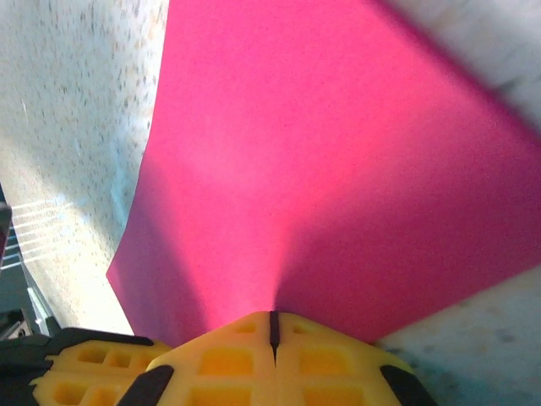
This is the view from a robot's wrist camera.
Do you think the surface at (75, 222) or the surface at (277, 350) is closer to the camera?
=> the surface at (277, 350)
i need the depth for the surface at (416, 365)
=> about 66 mm
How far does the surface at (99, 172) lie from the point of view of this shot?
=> about 173 mm
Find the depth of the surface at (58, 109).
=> about 198 mm
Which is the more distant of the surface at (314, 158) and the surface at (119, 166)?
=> the surface at (119, 166)
